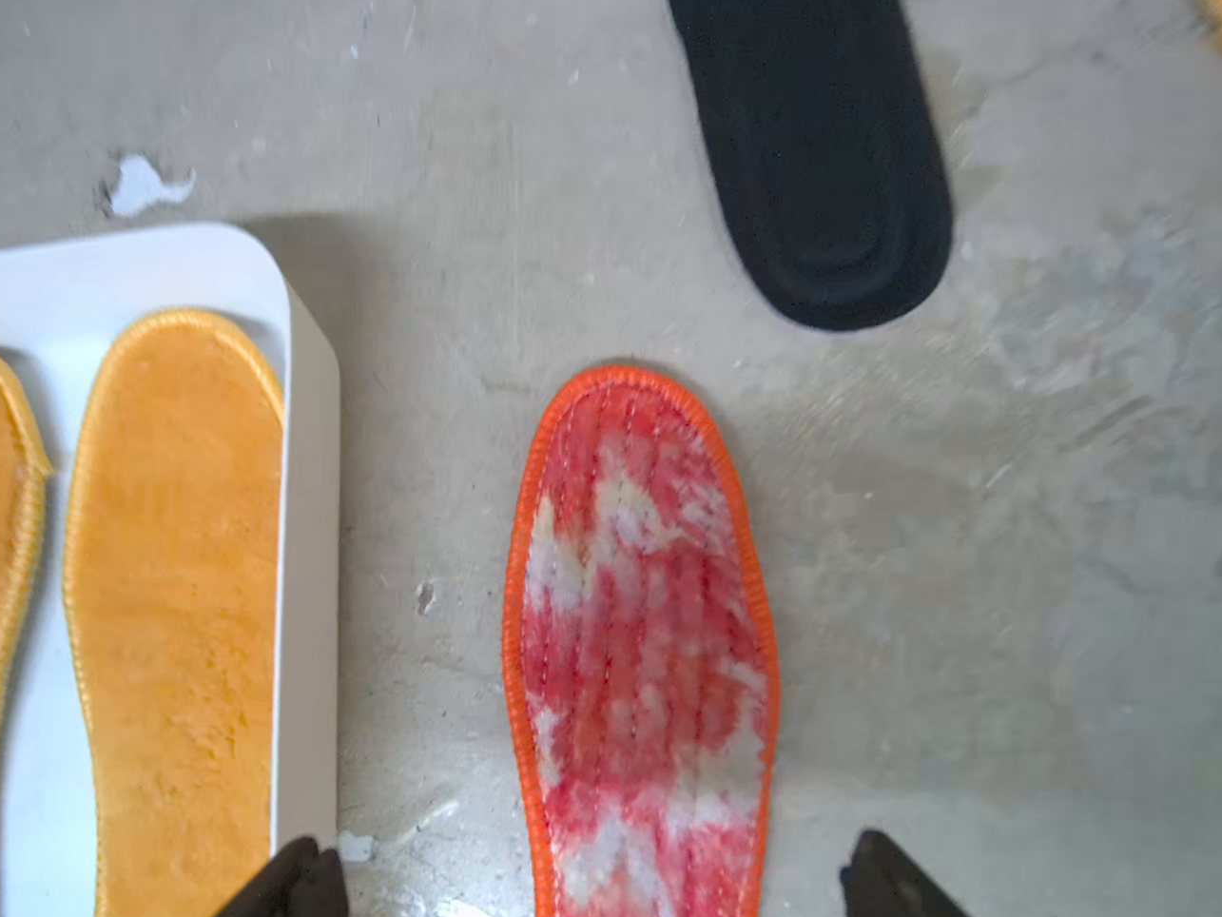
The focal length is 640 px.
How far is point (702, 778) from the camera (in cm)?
16.7
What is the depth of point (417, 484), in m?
0.195
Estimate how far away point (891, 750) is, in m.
0.171
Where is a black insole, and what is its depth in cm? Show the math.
Position in the image: (829, 172)
Opposite edges: (706, 146), (923, 90)
Size in pixels = sqrt((923 - 706)^2 + (146 - 90)^2) = 224 px
Physical size ≈ 6.4 cm
Depth = focal length * physical size / size in pixels = 640 * 6.4 / 224 = 18.3 cm
